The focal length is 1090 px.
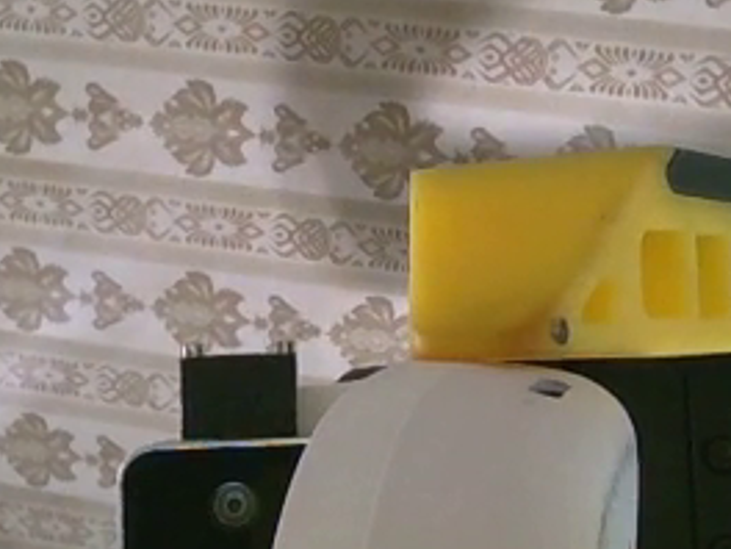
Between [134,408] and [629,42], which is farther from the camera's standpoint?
[134,408]

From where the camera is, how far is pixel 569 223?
126 mm

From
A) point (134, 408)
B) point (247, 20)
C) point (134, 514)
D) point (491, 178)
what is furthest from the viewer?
point (134, 408)

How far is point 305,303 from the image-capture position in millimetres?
786

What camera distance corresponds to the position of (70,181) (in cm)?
79.1

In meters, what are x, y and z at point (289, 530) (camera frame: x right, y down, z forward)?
(-0.006, 0.021, 0.091)

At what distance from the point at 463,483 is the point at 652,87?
0.629m

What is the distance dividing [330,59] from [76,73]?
184 millimetres

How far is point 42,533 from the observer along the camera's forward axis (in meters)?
0.915

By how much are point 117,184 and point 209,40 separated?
13.0 cm

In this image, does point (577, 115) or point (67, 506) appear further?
point (67, 506)

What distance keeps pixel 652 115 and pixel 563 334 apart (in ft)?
1.962

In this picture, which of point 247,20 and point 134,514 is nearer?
point 134,514

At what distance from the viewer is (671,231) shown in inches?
5.04

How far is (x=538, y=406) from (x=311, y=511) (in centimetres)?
2.2

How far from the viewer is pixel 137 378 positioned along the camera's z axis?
84.0 cm

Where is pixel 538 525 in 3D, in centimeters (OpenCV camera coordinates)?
(1.4, 2.0, 8.6)

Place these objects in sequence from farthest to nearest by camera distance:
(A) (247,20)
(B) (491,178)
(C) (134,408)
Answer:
(C) (134,408) > (A) (247,20) > (B) (491,178)

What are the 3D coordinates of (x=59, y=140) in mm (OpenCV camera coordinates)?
(-219, -97, 780)

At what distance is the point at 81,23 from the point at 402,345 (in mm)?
317

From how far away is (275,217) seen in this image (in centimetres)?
76.7

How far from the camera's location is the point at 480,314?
0.123 metres

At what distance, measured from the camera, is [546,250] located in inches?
4.93
